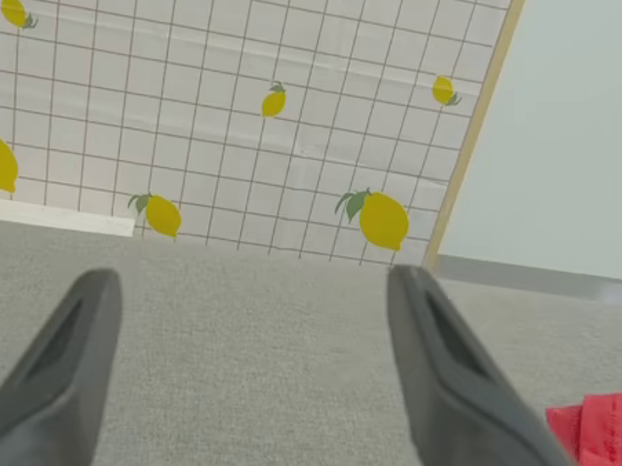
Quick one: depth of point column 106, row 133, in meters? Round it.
roughly 0.92 meters
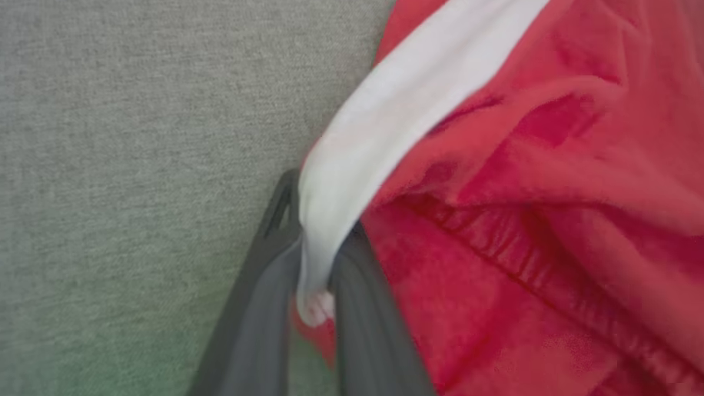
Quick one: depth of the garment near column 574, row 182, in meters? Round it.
roughly 0.12 meters
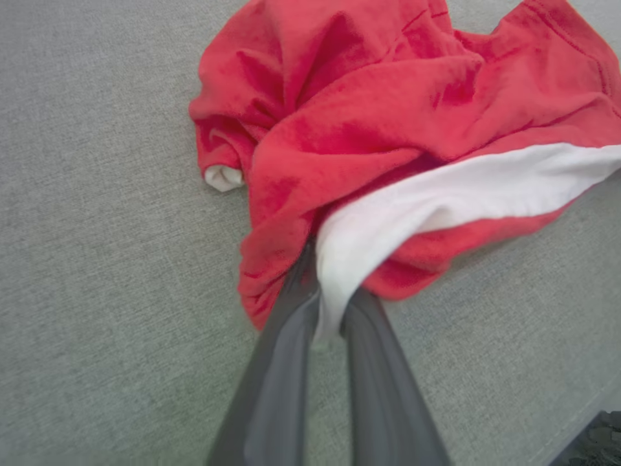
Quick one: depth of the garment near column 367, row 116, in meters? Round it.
roughly 0.11 meters
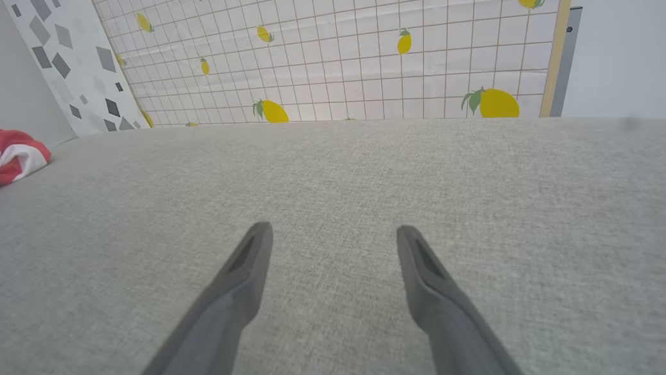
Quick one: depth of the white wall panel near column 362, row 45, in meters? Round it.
roughly 0.75 meters
